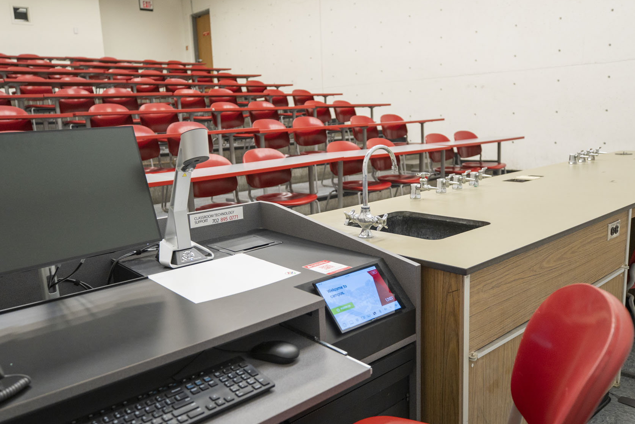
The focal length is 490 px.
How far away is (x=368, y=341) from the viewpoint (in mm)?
1179

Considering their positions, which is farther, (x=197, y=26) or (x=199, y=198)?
(x=197, y=26)

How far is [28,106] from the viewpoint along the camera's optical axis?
5526mm

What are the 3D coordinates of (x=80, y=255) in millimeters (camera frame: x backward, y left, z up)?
(-983, 486, -89)

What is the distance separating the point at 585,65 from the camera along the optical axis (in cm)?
538

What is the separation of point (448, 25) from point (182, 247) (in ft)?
20.1

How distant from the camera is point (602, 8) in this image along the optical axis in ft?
17.0

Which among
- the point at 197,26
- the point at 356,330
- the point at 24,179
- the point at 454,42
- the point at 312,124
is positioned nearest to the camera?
the point at 24,179

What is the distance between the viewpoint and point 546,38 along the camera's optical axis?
18.4ft

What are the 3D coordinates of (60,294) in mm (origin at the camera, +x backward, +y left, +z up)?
(-1275, 683, -219)

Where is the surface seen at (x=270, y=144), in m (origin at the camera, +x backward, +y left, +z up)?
(-4.46, 0.44, 0.62)

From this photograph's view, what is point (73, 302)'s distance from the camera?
41.4 inches

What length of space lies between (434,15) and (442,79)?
85cm

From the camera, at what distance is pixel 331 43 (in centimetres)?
812

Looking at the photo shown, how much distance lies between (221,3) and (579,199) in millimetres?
9718

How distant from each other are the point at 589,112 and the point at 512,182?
143 inches

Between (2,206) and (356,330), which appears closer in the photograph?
(2,206)

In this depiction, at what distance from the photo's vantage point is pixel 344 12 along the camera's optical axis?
7.77 m

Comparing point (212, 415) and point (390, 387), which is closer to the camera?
point (212, 415)

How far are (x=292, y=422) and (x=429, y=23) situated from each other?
6.56 m

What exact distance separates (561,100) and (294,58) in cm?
483

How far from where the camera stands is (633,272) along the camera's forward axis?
199cm

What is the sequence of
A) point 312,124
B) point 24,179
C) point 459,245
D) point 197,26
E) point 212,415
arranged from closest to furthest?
point 212,415 → point 24,179 → point 459,245 → point 312,124 → point 197,26
